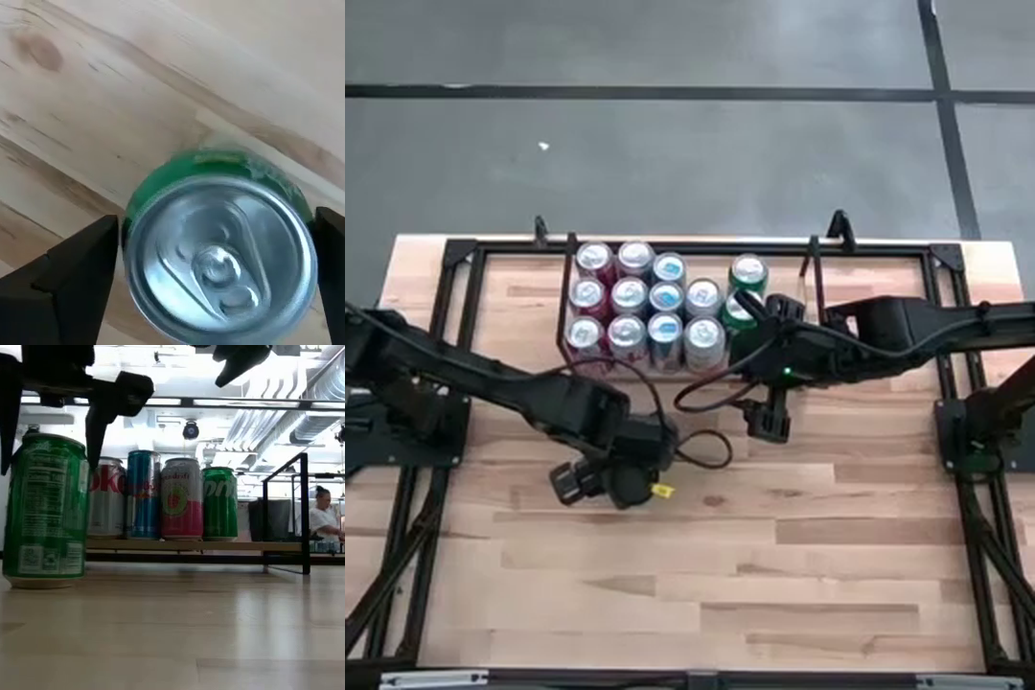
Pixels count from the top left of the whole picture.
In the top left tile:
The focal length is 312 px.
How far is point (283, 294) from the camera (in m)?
0.09
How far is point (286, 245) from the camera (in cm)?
8.5
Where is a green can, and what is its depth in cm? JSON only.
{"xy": [219, 244], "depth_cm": 8.7}
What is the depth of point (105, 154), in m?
0.21
